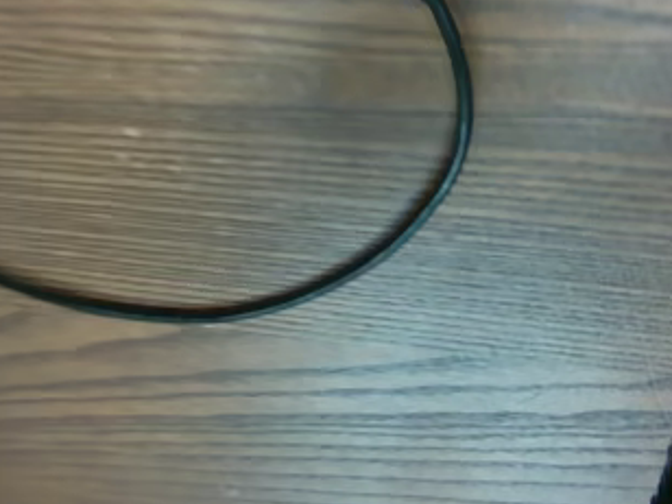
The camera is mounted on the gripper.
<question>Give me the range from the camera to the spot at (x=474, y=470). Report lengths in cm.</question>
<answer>28.1</answer>
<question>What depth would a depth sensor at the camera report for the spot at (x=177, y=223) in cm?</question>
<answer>26.4</answer>
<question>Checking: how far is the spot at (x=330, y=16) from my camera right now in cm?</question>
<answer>22.1</answer>
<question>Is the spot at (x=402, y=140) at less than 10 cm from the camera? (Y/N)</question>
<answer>N</answer>
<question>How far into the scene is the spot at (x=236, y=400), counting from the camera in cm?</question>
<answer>29.3</answer>
